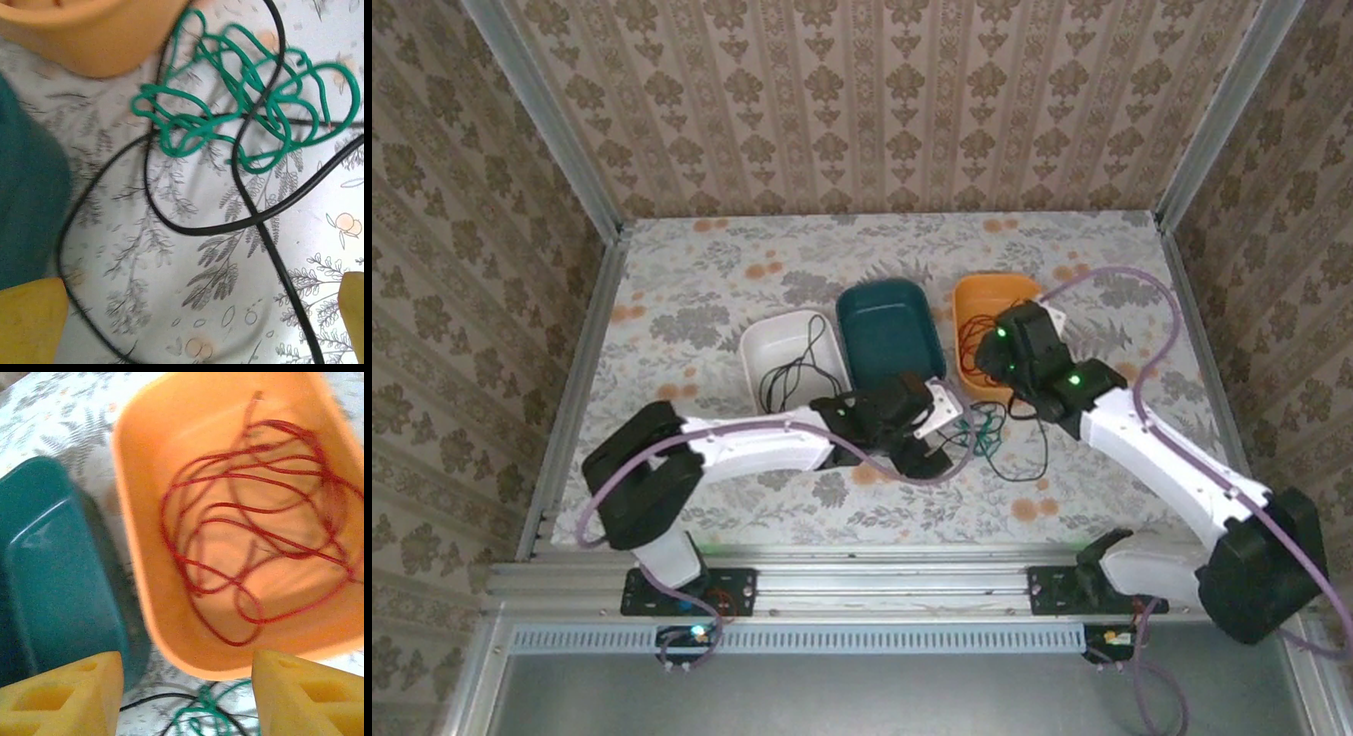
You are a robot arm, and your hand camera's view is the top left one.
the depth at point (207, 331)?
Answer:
0.147 m
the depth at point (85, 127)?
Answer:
0.180 m
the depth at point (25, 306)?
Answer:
0.078 m
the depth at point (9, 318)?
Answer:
0.072 m
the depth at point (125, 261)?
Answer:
0.160 m
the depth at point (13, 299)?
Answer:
0.079 m
